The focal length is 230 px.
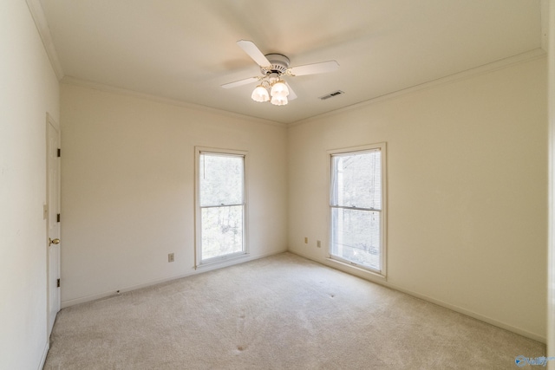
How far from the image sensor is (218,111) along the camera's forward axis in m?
3.88

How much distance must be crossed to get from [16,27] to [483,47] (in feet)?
11.4

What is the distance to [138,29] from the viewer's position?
1879mm

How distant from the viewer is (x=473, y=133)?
2.51 meters

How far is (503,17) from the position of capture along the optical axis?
1.73 m

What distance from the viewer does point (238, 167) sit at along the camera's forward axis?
4266mm

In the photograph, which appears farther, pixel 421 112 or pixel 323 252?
pixel 323 252

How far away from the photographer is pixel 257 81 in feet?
8.48

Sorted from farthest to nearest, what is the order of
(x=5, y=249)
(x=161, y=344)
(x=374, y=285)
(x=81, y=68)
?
(x=374, y=285) > (x=81, y=68) > (x=161, y=344) > (x=5, y=249)

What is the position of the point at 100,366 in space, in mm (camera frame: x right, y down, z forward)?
(-1428, 1466, 1863)

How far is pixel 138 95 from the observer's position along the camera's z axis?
125 inches

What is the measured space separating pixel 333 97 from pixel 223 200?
8.01ft

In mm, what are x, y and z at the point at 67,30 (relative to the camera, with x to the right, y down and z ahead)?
(-1715, -1259, 1888)

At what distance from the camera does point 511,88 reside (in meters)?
2.30

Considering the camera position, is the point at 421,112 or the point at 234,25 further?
the point at 421,112

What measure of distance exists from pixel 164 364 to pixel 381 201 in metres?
3.10

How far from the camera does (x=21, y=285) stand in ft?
4.60

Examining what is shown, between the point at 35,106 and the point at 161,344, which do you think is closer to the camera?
the point at 35,106

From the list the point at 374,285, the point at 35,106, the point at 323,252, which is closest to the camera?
the point at 35,106

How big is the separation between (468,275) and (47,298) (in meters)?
4.20

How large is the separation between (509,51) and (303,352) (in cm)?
333

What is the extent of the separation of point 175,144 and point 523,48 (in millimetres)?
4087

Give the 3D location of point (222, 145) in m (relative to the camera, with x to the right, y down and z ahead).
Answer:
(-0.94, -0.68, 3.97)
